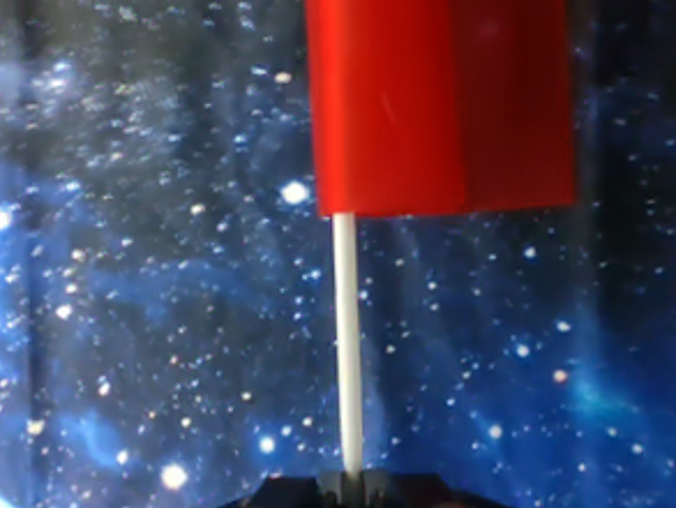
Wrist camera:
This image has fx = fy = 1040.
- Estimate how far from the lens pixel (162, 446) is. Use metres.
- 0.394 m
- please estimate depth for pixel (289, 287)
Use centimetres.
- 37.6 cm
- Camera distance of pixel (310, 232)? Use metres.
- 0.373 m
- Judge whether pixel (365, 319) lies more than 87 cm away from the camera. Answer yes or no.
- No
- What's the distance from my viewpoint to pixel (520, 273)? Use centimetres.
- 35.5 cm
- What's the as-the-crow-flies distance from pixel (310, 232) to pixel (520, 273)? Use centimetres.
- 7.6 cm
